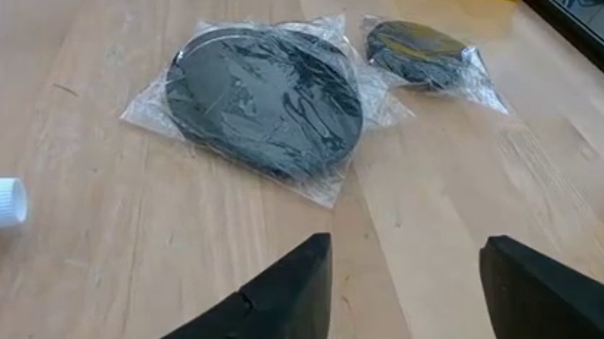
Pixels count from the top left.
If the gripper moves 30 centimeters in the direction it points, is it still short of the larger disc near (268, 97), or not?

Nope.

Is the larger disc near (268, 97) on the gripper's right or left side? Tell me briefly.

Left, no doubt.

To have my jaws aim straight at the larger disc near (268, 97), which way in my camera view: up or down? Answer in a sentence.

Shift up.

